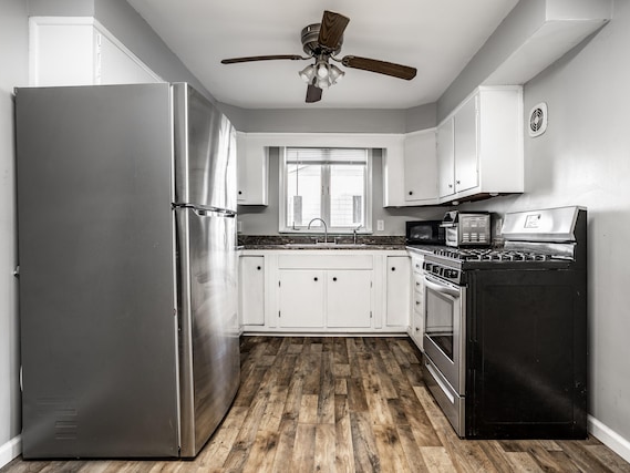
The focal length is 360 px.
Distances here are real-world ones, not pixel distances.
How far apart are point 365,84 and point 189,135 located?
2176 mm

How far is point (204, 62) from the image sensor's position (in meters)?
2.90

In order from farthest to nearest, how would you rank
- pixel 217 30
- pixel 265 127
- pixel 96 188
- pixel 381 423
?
pixel 265 127 → pixel 217 30 → pixel 381 423 → pixel 96 188

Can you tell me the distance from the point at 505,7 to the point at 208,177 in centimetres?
198

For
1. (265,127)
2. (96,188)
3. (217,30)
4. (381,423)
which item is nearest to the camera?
(96,188)

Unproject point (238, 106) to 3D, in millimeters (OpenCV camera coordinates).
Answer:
(-822, -1399, 3938)

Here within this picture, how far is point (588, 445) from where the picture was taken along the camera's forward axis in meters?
1.75

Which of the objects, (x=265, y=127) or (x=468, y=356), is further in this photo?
(x=265, y=127)

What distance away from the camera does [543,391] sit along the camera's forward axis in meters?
1.82

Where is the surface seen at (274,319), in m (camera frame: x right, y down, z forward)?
(-0.41, 0.83, 3.63)

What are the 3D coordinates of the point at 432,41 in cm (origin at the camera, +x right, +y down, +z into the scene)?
(83, -137, 255)

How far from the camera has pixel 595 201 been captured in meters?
1.88

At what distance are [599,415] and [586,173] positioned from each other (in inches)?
49.4

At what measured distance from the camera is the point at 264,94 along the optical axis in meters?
3.59

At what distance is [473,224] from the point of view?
3024 mm

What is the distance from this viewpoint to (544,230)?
2071mm

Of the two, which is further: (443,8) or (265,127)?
(265,127)

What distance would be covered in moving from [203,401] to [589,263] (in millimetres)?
2088

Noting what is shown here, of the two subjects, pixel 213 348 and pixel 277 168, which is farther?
pixel 277 168

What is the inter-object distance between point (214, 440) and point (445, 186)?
9.24ft

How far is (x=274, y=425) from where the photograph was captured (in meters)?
1.95

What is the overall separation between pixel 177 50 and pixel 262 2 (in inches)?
35.9

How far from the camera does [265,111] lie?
13.1ft
